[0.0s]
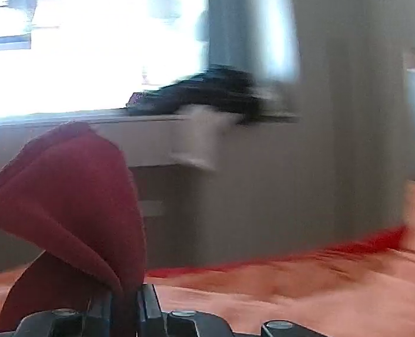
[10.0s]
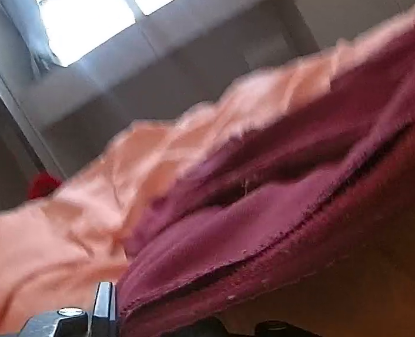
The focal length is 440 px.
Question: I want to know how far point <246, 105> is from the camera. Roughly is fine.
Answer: ~0.7 m

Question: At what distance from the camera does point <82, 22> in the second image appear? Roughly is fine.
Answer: ~2.4 m

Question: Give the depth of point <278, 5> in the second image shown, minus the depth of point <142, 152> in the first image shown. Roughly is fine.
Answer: 0.4 m

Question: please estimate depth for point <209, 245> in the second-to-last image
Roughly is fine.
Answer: ~1.8 m

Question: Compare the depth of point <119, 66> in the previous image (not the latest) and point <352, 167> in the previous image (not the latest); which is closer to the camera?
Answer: point <352, 167> in the previous image (not the latest)

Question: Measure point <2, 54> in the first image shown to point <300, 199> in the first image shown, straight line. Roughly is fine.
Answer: ~1.7 m

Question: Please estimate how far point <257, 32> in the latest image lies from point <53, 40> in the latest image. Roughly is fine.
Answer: ~1.2 m

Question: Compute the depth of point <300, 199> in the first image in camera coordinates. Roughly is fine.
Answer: ~1.9 m

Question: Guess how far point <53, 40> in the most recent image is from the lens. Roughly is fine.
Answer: ~2.4 m

